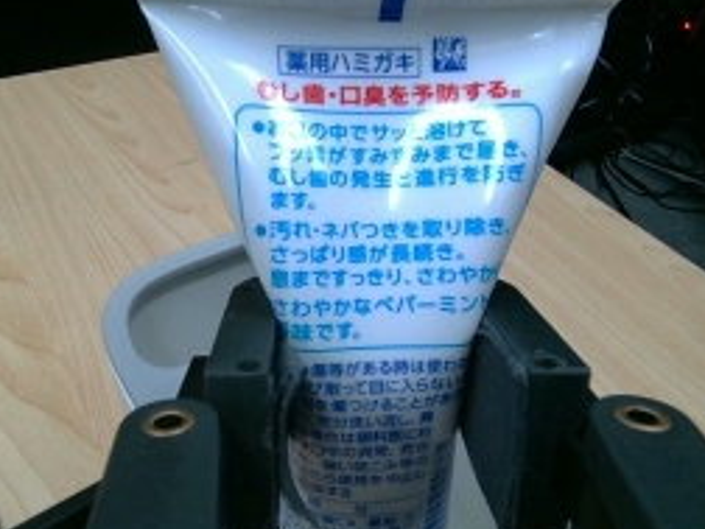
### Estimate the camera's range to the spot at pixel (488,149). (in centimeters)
~8.0 cm

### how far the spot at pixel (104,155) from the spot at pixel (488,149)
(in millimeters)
~353 mm

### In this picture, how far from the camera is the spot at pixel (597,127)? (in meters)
~1.635 m

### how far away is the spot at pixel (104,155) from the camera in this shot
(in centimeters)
~38.2 cm

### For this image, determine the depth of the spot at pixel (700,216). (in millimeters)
~1606 mm

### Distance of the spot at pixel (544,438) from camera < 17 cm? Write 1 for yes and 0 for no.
1

